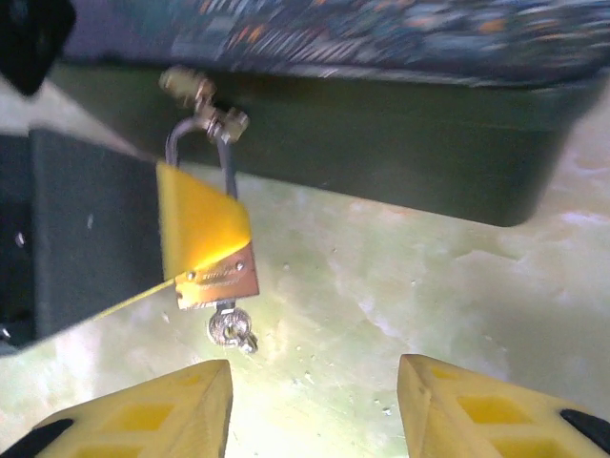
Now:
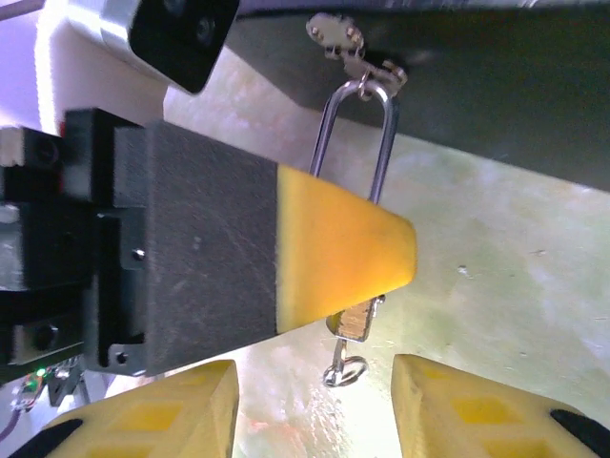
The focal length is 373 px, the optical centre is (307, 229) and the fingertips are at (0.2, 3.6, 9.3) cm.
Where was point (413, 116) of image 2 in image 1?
[248, 154]
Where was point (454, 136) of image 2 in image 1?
[279, 169]
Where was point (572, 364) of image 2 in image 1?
[353, 319]
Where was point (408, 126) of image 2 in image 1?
[243, 160]
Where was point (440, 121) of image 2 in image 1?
[270, 157]
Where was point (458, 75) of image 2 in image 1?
[289, 123]
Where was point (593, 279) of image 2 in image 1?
[362, 265]
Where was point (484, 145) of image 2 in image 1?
[301, 175]
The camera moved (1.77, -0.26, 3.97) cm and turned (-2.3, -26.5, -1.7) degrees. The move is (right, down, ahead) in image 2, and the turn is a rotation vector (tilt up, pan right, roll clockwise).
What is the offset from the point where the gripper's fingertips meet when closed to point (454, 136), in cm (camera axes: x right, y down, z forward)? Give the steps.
Same point in image 1: (279, 169)
Lens distortion: small
Without the rotation = (279, 169) rotated by (2.3, 26.5, 1.7) degrees = (462, 150)
Parallax in y = 150 - 136 = 14 px
Pixels from centre = 150 - 229 = -79 px
Depth = (focal length × move down - pixels from centre × move ahead) / parallax = (373 × (-0.26) - (-79) × 3.97) / 14 = (-96.98 - (-313.63)) / 14 = 216.65 / 14 = 15.5 cm
Right of the camera = (x - centre x) × depth / focal length = (454 - 307) × 15.5 / 373 = 6.1 cm
Down from the camera = (y - centre y) × depth / focal length = (136 - 229) × 15.5 / 373 = -3.9 cm
Offset = (right, down, depth) - fingertips = (6.1, -3.9, 15.5) - (0.2, 3.6, 9.3) = (5.9, -7.5, 6.2) cm
Is that point where the fingertips would close? no
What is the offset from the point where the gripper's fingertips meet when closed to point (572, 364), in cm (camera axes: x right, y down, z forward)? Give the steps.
Same point in image 1: (353, 319)
Lens distortion: small
Without the rotation = (353, 319) rotated by (2.3, 26.5, 1.7) degrees = (549, 323)
Parallax in y = 323 - 364 = -41 px
Pixels from centre = 323 - 229 = 94 px
Depth = (focal length × move down - pixels from centre × move ahead) / parallax = (373 × (-0.26) - 94 × 3.97) / (-41) = (-96.98 - 373.18) / (-41) = -470.16 / (-41) = 11.5 cm
Right of the camera = (x - centre x) × depth / focal length = (572 - 307) × 11.5 / 373 = 8.2 cm
Down from the camera = (y - centre y) × depth / focal length = (364 - 229) × 11.5 / 373 = 4.2 cm
Offset = (right, down, depth) - fingertips = (8.2, 4.2, 11.5) - (0.2, 3.6, 9.3) = (8.0, 0.6, 2.2) cm
Is that point where the fingertips would close? no
